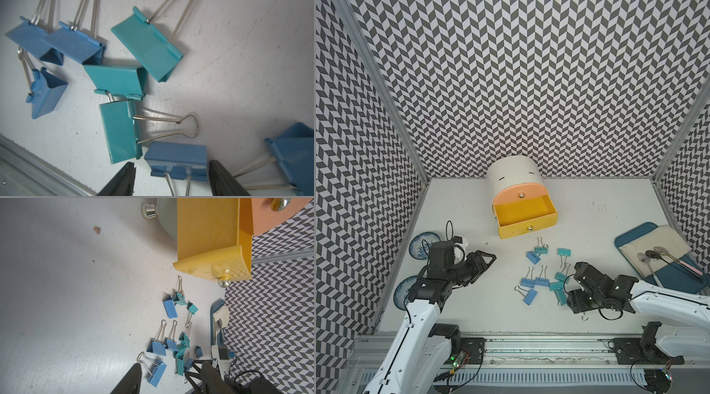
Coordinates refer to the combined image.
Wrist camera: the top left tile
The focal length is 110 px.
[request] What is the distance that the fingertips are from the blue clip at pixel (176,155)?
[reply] roughly 0.7 inches
